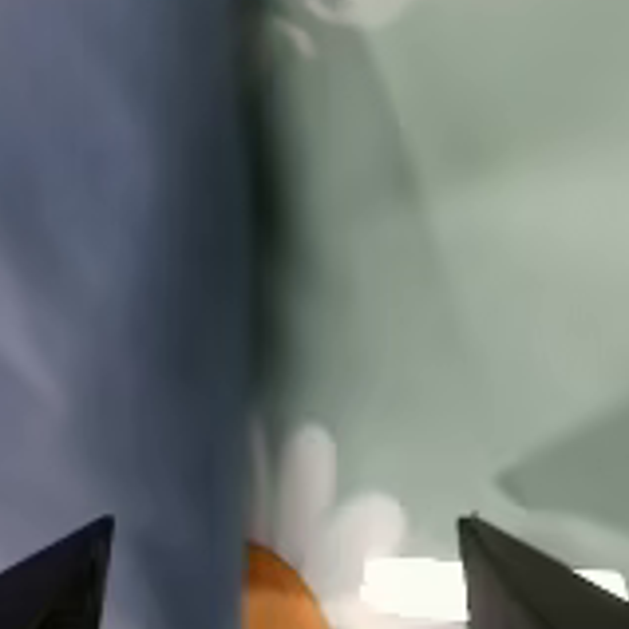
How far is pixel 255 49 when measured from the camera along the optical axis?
17.0cm

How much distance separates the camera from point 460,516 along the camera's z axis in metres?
0.183

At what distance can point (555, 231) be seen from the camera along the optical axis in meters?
0.146

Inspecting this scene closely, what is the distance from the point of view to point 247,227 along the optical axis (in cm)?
19.1

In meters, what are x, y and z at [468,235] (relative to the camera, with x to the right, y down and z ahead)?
(0.026, -0.013, 0.156)

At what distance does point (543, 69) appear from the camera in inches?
5.41

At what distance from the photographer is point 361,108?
0.161 metres

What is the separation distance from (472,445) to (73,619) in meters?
0.082

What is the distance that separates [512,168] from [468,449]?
5.6 cm

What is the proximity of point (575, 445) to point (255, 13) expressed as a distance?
95mm

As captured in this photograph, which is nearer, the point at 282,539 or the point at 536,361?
the point at 536,361

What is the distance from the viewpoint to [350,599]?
21.5 cm

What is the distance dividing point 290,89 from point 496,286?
0.172 ft

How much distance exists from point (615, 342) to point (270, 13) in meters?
0.082

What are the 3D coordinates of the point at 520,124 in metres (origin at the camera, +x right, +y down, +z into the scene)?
(0.032, -0.029, 0.143)

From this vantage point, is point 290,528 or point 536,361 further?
point 290,528

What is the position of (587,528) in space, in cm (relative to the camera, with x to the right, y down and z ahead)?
(4.9, 3.8, 16.3)

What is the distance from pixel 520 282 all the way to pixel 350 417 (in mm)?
54

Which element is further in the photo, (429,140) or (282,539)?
(282,539)

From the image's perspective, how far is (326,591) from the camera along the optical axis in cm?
21.9

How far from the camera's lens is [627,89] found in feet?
0.430
